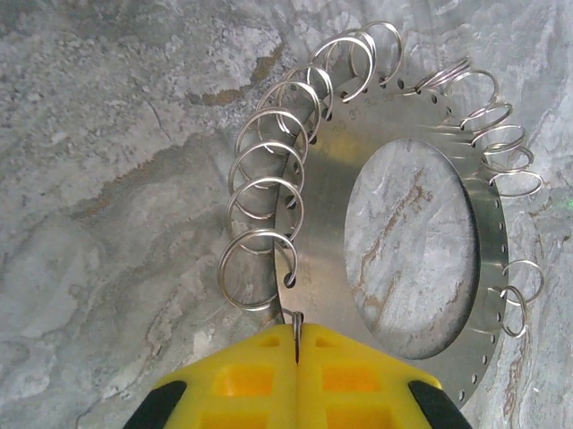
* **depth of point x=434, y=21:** 0.16 metres.
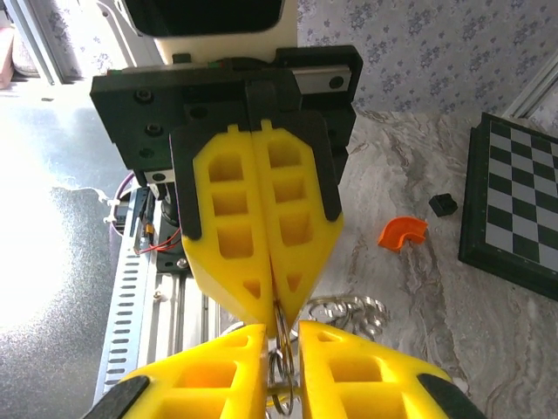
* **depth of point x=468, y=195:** 0.59 metres.
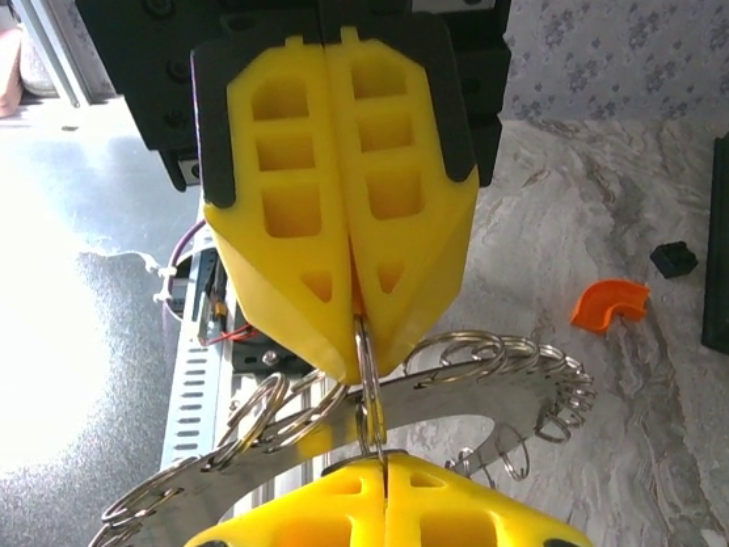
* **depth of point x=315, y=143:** 0.10 metres.
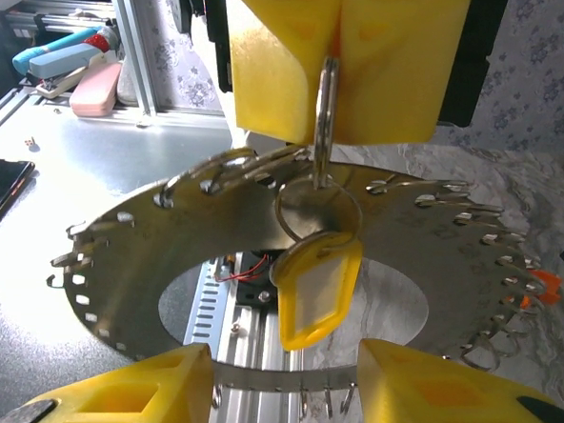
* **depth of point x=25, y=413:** 0.06 metres.
